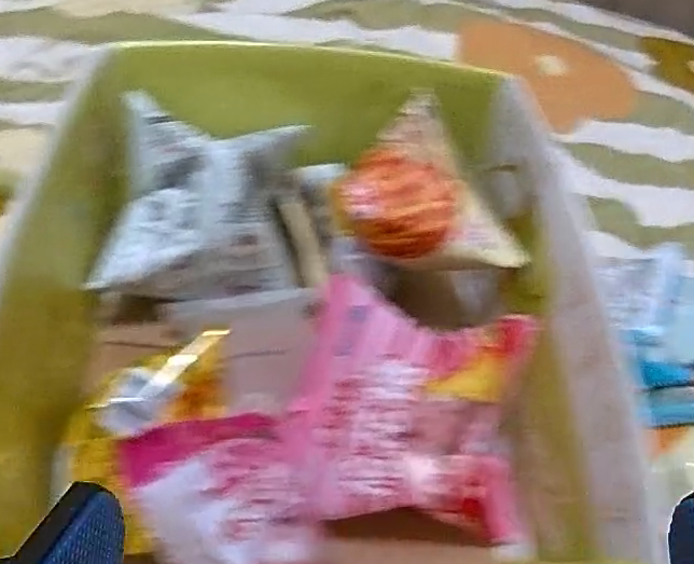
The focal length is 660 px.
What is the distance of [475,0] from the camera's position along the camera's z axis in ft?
3.803

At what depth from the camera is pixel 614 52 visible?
114.5 cm

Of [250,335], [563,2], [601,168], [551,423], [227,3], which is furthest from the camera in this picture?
[563,2]

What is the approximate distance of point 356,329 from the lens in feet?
1.046

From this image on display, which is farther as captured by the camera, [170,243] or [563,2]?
[563,2]

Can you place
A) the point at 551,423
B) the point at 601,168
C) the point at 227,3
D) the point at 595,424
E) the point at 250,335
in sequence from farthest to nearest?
the point at 227,3, the point at 601,168, the point at 250,335, the point at 551,423, the point at 595,424

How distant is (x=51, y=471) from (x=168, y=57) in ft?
0.799

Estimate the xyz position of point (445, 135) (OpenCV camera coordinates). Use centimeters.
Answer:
(6.3, -9.5, 41.9)

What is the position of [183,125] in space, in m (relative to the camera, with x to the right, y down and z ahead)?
(-0.102, -0.097, 0.399)

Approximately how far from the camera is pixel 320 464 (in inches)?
11.73

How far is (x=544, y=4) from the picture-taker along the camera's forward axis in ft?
3.995

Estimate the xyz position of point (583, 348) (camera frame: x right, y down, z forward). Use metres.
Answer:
(0.107, 0.030, 0.288)

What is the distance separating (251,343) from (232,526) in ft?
0.403

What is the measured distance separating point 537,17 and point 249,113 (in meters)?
0.954

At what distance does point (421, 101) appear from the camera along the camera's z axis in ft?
1.295

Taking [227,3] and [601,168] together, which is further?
[227,3]

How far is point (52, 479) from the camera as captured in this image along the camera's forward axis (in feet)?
0.970

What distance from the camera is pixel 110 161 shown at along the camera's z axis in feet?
1.261

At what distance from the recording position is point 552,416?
30.4 cm

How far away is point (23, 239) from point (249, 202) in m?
0.133

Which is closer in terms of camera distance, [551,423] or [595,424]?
[595,424]

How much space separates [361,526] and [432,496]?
0.168 ft

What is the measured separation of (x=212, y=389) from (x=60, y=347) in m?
0.087
